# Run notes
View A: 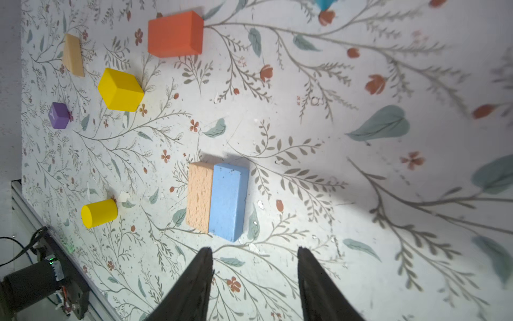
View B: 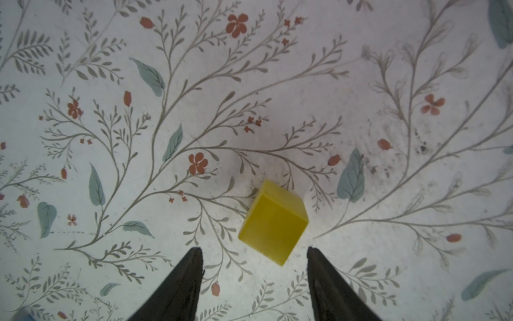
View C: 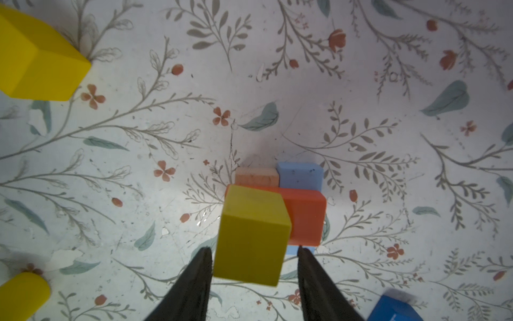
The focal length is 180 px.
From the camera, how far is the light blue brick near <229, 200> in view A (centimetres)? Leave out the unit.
15.4
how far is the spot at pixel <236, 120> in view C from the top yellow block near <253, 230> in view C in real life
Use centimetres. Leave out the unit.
7.3
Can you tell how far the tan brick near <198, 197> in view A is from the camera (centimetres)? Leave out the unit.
16.9
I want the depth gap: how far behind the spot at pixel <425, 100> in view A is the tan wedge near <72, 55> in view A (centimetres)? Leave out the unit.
15.7
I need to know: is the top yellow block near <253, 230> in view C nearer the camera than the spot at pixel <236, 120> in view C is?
yep
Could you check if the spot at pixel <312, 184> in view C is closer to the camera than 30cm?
yep
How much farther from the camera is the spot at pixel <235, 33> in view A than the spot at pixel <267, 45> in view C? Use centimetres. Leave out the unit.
4.1
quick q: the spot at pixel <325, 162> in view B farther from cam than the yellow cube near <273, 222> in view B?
yep
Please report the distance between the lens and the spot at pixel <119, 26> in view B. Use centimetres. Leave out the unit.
12.6
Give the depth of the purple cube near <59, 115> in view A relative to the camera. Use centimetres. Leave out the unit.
29.2
